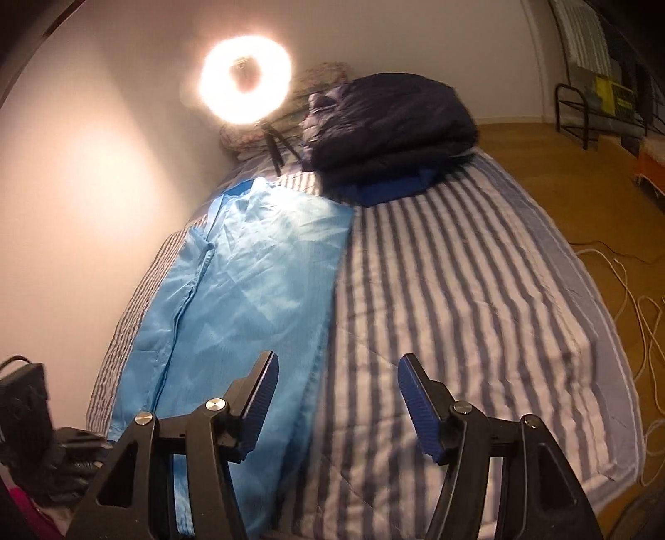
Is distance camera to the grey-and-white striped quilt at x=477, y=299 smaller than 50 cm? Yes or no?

Yes.

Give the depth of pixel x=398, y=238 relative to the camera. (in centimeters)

32.6 cm.

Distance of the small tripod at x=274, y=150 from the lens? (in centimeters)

73.0 cm.

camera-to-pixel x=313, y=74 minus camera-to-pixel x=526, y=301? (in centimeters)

62.9 cm.

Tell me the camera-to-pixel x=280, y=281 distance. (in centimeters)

34.6 cm.

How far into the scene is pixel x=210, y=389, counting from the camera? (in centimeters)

27.1 cm.

